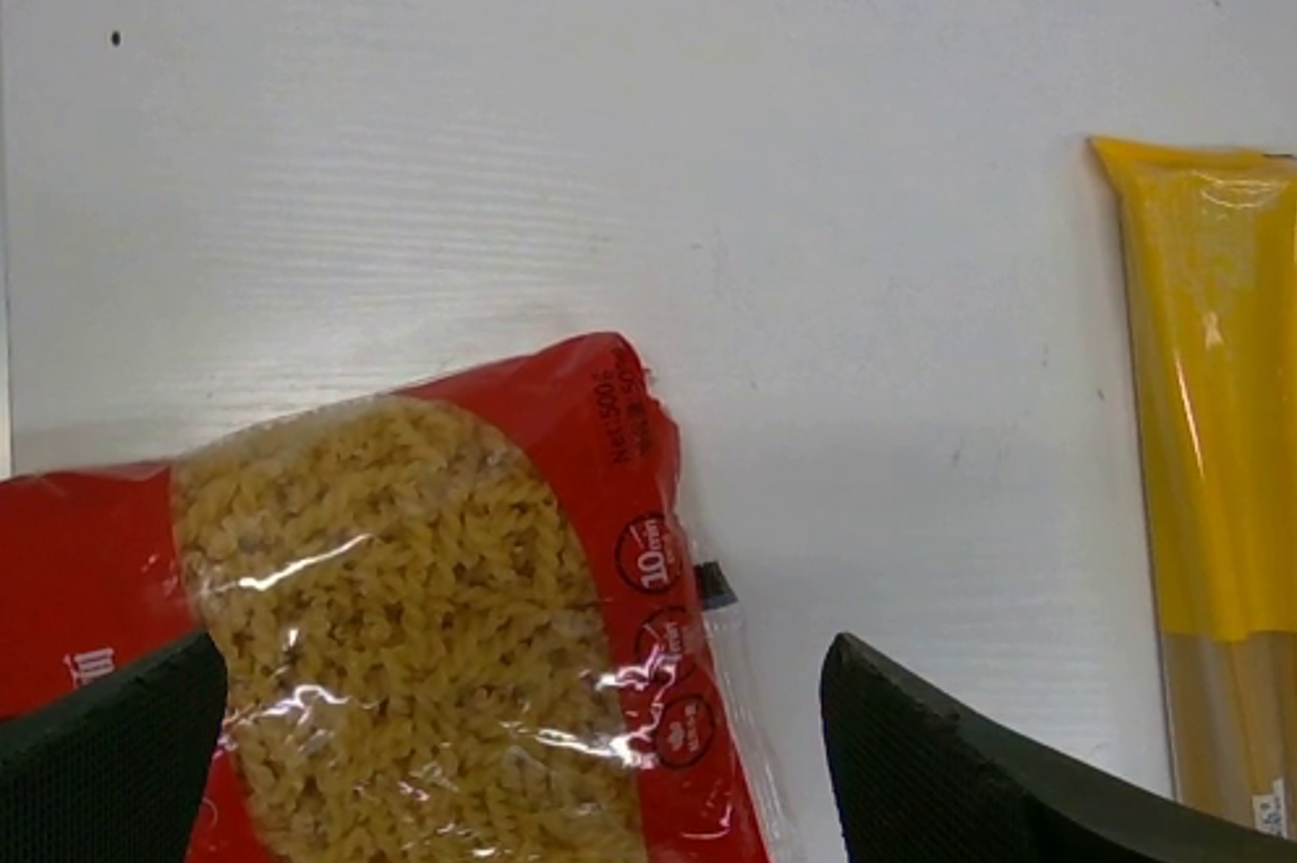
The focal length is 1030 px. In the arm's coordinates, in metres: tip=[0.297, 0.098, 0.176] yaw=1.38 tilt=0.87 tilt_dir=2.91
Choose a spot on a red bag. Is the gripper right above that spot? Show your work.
Red bag: pixel (479, 749)
Spot straight below the gripper: (513, 590)
Offset right in the picture ≈ -0.009 m
Offset up in the picture ≈ -0.043 m
Picture right, in the arm's axes = (cos(yaw), sin(yaw)) = (cos(1.38), sin(1.38)) = (0.190, 0.982)
Picture up, in the arm's axes = (-sin(yaw), cos(yaw)) = (-0.982, 0.190)
Move = offset right · picture right + offset up · picture up = -0.009 · (0.190, 0.982) + (-0.043) · (-0.982, 0.190) = (0.041, -0.017) m
Target = tip + move = (0.297, 0.098) + (0.041, -0.017) = (0.338, 0.081) m
Distance to move = √(0.041² + (-0.017)²) = 0.044 m
Lined up (within 0.02 m)? 0.044 ≥ 0.02, so no
